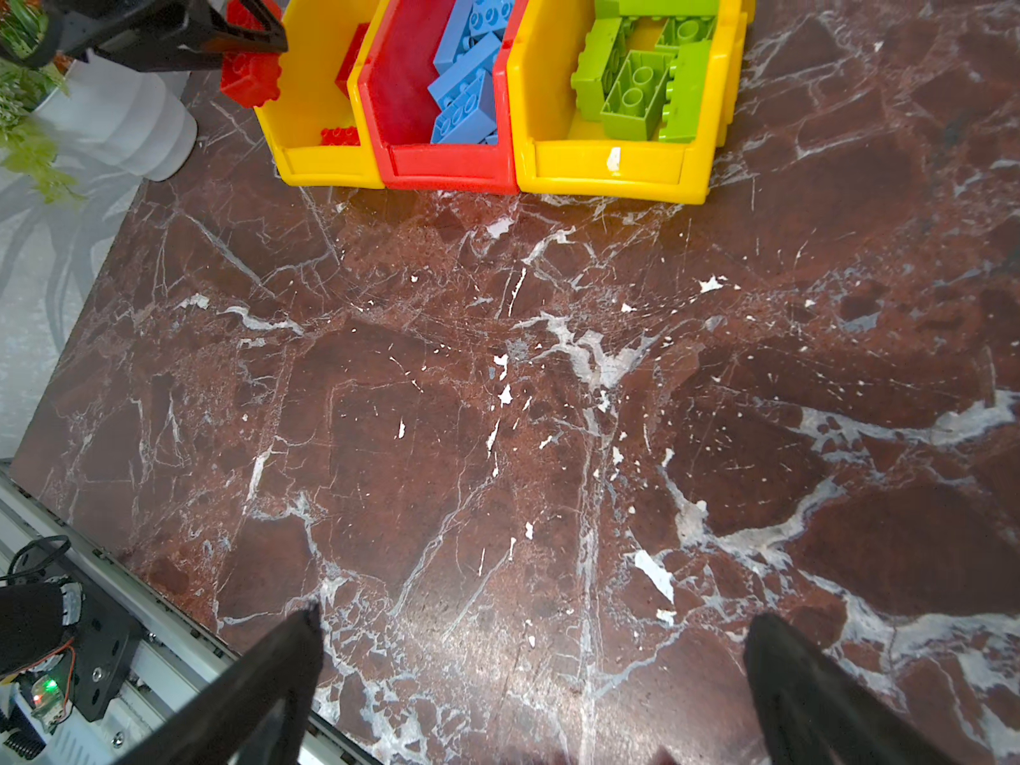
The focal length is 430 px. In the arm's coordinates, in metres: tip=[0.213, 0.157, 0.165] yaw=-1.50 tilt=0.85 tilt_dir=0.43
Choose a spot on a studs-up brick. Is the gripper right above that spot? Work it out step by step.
Studs-up brick: pixel (464, 123)
Going straight down, the gripper lands at: (632, 572)
Offset right in the picture ~ -0.087 m
Offset up in the picture ~ 0.281 m
Picture right, in the arm's axes = (cos(yaw), sin(yaw)) = (cos(-1.50), sin(-1.50)) = (0.071, -0.997)
Picture up, in the arm's axes = (-sin(yaw), cos(yaw)) = (0.997, 0.071)
Move = offset right * picture right + offset up * picture up = -0.087 * (0.071, -0.997) + 0.281 * (0.997, 0.071) = (0.274, 0.107) m
Goal = tip + move = (0.213, 0.157) + (0.274, 0.107) = (0.487, 0.264) m
Length of the move = sqrt(0.274**2 + 0.107**2) = 0.294 m
Lined up (within 0.02 m)? 0.294 >= 0.02, so no
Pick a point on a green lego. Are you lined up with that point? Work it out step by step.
Green lego: pixel (685, 88)
Going straight down, the gripper lands at: (632, 572)
Offset right in the picture ~ 0.058 m
Offset up in the picture ~ 0.256 m
Picture right, in the arm's axes = (cos(yaw), sin(yaw)) = (cos(-1.50), sin(-1.50)) = (0.071, -0.997)
Picture up, in the arm's axes = (-sin(yaw), cos(yaw)) = (0.997, 0.071)
Move = offset right * picture right + offset up * picture up = 0.058 * (0.071, -0.997) + 0.256 * (0.997, 0.071) = (0.259, -0.040) m
Goal = tip + move = (0.213, 0.157) + (0.259, -0.040) = (0.472, 0.117) m
Length of the move = sqrt(0.259**2 + (-0.040)**2) = 0.262 m
Lined up (within 0.02 m)? 0.262 >= 0.02, so no
